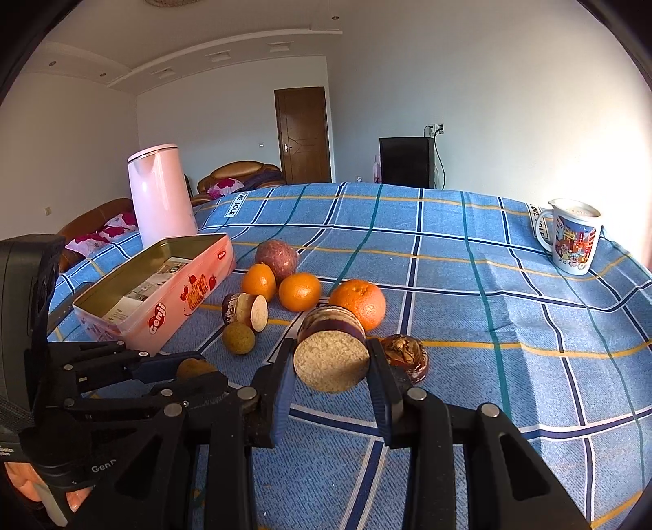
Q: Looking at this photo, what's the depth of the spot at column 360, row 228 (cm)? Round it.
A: Approx. 40 cm.
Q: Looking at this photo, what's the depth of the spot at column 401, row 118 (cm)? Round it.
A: Approx. 179 cm.
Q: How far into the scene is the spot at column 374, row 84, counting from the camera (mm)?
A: Approx. 2030 mm.
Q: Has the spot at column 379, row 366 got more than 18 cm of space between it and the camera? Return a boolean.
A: False
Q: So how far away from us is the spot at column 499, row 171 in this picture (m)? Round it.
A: Approx. 1.03 m.
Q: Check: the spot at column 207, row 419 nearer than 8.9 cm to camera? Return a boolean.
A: True
